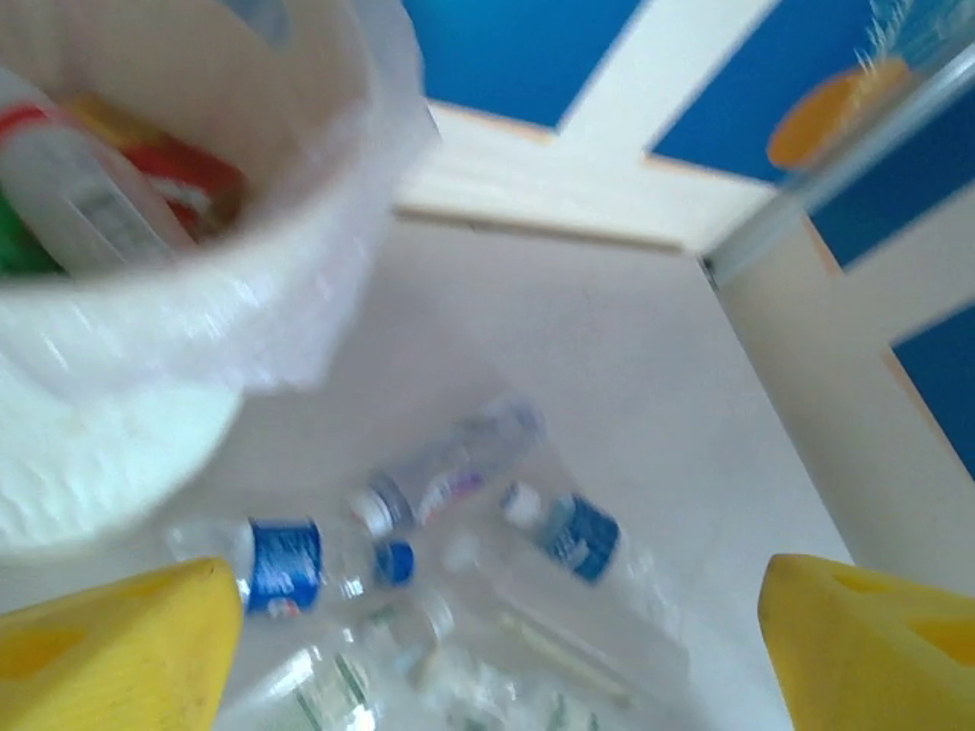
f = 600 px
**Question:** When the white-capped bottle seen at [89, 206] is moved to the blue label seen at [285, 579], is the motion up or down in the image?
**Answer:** down

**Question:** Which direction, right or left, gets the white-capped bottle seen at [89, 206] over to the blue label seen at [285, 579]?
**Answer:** right

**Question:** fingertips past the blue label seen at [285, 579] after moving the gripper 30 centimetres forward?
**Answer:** yep

